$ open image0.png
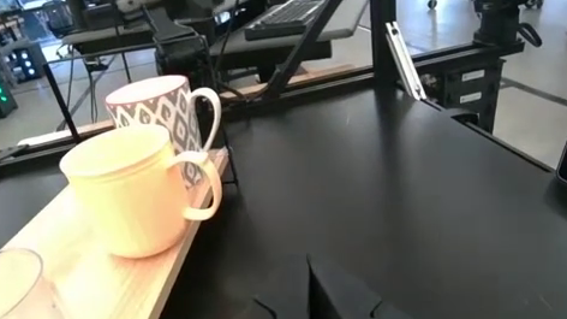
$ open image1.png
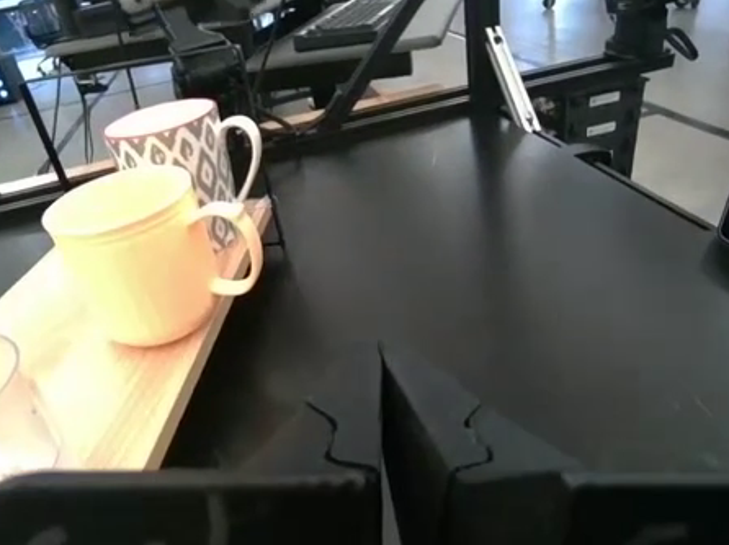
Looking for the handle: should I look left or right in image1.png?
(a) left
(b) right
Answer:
(a)
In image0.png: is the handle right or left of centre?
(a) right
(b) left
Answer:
(b)
